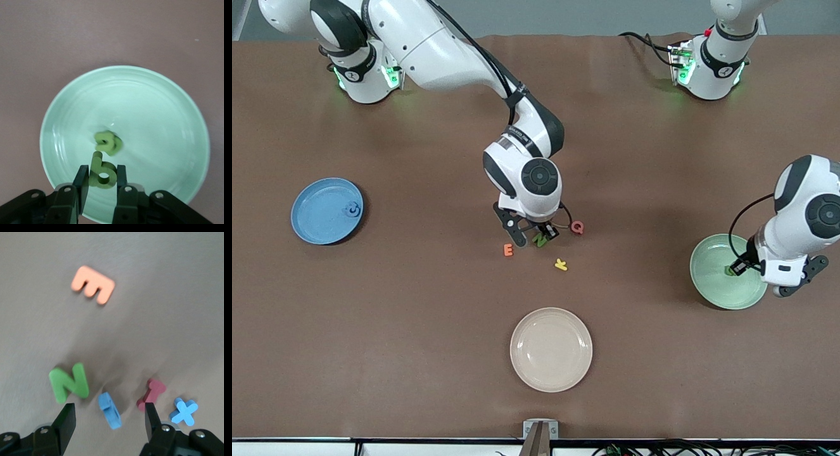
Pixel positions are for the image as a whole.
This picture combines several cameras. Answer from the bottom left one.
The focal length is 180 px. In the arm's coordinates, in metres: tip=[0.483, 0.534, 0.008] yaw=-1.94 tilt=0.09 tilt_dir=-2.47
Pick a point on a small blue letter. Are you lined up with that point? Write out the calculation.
Small blue letter: at (110, 410)
Spot straight below the gripper: (109, 410)
Gap right in the picture ~ 0.001 m
Gap up in the picture ~ 0.000 m
Picture right, in the arm's axes = (cos(yaw), sin(yaw)) = (cos(-1.94), sin(-1.94)) = (-0.361, -0.933)
Picture up, in the arm's axes = (-sin(yaw), cos(yaw)) = (0.933, -0.361)
Move = gap right * picture right + gap up * picture up = 0.001 * (-0.361, -0.933) + 0.000 * (0.933, -0.361) = (0.000, -0.001) m
Goal = tip + move = (0.483, 0.534) + (0.000, -0.001) = (0.483, 0.533) m
Length of the move = sqrt(0.000**2 + (-0.001)**2) = 0.001 m
Lined up (within 0.02 m)? 0.001 < 0.02, so yes
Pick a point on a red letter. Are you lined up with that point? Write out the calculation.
Red letter: at (152, 393)
Spot straight below the gripper: (109, 410)
Gap right in the picture ~ 0.040 m
Gap up in the picture ~ 0.013 m
Picture right, in the arm's axes = (cos(yaw), sin(yaw)) = (cos(-1.94), sin(-1.94)) = (-0.361, -0.933)
Picture up, in the arm's axes = (-sin(yaw), cos(yaw)) = (0.933, -0.361)
Move = gap right * picture right + gap up * picture up = 0.040 * (-0.361, -0.933) + 0.013 * (0.933, -0.361) = (-0.002, -0.042) m
Goal = tip + move = (0.483, 0.534) + (-0.002, -0.042) = (0.481, 0.492) m
Length of the move = sqrt((-0.002)**2 + (-0.042)**2) = 0.042 m
Lined up (within 0.02 m)? 0.042 >= 0.02, so no
